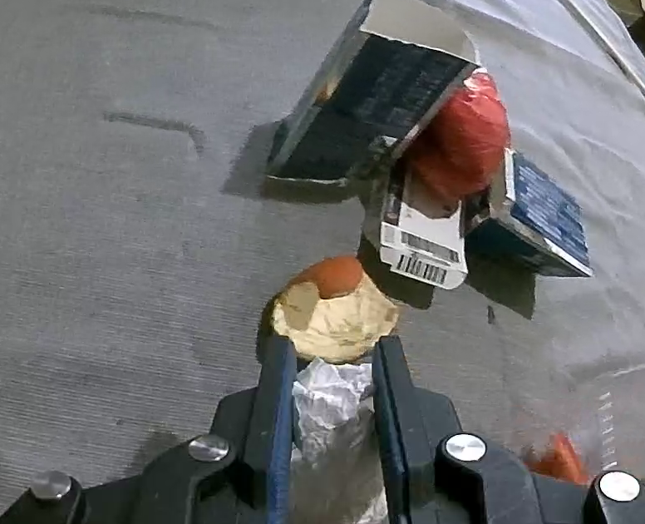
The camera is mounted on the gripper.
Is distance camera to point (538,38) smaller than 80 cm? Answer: Yep
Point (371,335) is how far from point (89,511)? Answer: 14.4 cm
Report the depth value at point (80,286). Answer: 17.6 cm
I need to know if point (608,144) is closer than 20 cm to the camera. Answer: Nope
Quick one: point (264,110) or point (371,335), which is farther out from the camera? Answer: Point (264,110)
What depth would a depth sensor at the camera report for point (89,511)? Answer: 6.9 cm
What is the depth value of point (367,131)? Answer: 20.9 cm
